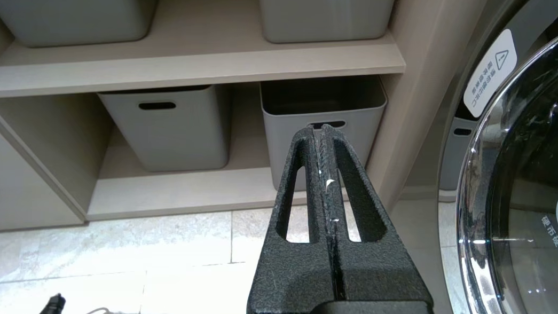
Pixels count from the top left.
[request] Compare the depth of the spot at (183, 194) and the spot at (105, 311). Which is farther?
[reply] The spot at (183, 194)
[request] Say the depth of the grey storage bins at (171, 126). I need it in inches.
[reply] 31.0 inches
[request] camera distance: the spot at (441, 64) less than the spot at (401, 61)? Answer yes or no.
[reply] Yes
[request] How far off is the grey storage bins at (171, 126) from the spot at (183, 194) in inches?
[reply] 7.9 inches
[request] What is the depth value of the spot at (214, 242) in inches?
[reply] 33.7 inches
